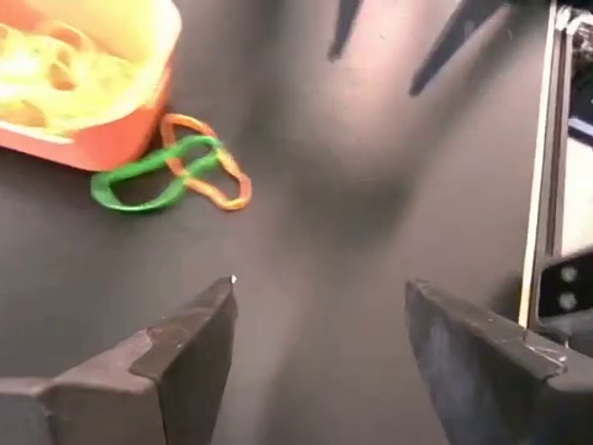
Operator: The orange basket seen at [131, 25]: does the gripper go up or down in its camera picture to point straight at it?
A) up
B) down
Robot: A
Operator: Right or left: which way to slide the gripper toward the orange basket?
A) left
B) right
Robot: A
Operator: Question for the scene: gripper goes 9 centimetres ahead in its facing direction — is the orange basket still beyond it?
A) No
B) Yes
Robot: B
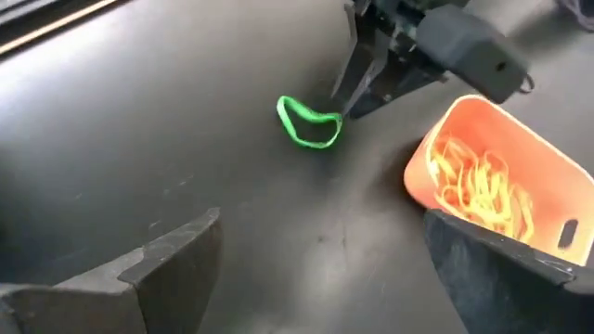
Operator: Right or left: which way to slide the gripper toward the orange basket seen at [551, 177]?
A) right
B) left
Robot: A
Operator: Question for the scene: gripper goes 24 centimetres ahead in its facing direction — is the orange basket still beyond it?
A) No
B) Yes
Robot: A
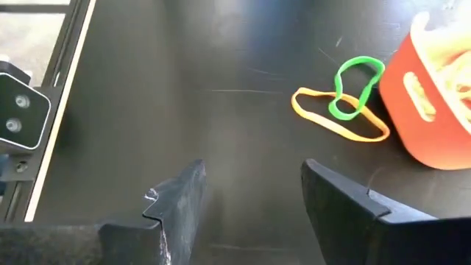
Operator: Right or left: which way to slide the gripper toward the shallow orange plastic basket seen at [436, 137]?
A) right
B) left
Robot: A
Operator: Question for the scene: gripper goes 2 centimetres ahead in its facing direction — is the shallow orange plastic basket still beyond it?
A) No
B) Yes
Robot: B
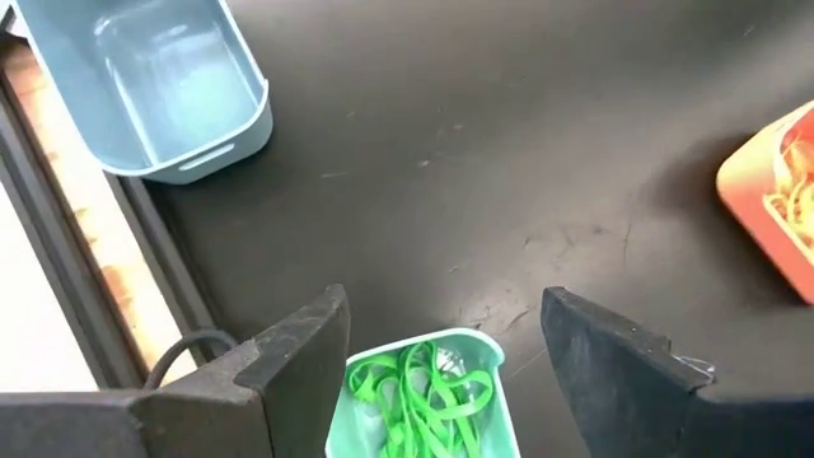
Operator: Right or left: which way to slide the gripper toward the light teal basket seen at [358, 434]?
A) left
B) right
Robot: A
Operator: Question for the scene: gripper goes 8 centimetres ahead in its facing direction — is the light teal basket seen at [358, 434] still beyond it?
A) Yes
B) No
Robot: A
